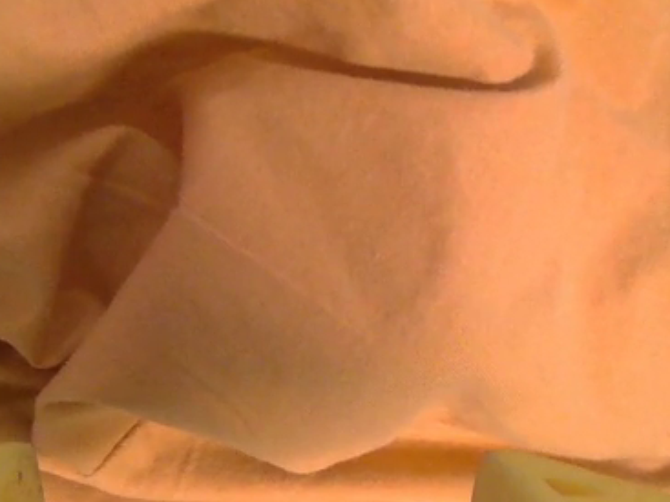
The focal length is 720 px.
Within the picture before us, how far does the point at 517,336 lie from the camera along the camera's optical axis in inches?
6.63

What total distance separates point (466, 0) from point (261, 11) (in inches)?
1.71

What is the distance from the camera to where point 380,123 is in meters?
0.146

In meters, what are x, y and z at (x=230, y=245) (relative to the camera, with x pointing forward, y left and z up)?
(0.135, 0.020, 0.001)

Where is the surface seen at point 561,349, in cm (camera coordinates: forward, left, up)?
(18.4, -5.5, -2.4)

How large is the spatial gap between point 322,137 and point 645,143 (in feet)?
0.369

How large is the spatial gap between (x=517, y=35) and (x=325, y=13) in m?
0.044

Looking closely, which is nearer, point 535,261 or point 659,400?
point 535,261

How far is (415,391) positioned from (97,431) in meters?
0.065

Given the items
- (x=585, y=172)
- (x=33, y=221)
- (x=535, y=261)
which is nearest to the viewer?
(x=33, y=221)

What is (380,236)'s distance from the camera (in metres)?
0.144

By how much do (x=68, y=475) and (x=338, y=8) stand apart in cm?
11.3

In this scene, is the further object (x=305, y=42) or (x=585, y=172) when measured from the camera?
(x=585, y=172)

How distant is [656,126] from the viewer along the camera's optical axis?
0.698 ft

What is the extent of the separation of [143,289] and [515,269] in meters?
0.083

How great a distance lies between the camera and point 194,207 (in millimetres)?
134

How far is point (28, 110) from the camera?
129 millimetres

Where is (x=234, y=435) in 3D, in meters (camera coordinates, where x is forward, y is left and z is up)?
(0.140, 0.020, -0.036)

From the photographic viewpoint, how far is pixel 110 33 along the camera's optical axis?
12.6 cm

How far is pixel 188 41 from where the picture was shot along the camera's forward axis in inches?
5.95

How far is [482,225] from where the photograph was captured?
6.12 inches

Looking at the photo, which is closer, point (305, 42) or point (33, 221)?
point (33, 221)

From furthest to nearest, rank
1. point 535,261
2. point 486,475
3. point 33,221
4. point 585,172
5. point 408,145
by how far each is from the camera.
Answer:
point 585,172
point 535,261
point 408,145
point 33,221
point 486,475
